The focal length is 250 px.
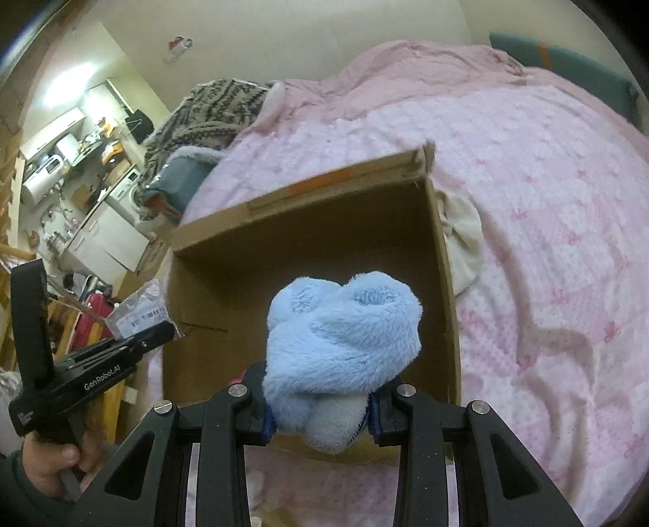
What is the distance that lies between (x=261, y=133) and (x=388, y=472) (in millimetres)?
965

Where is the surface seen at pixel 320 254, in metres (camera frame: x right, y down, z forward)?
(-0.003, -0.030, 0.279)

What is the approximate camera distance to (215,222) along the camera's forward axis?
339 millimetres

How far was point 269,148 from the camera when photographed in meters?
0.700

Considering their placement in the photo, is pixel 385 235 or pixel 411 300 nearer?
pixel 411 300

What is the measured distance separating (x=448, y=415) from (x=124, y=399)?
5.594ft

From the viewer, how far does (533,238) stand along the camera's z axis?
0.221 metres

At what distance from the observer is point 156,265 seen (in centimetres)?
197.2

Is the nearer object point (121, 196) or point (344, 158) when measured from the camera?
point (344, 158)

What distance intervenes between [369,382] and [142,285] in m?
2.497

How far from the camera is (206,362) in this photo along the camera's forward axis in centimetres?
28.6

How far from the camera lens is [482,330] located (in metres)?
0.218

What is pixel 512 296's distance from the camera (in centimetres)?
21.4

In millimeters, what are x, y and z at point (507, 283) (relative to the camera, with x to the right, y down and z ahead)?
(207, 2, 225)

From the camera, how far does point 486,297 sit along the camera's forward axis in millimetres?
232

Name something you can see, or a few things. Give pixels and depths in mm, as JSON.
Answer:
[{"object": "cream cloth", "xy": [463, 239], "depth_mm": 251}]

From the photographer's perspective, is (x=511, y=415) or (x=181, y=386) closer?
(x=511, y=415)

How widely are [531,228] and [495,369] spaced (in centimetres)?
18.4
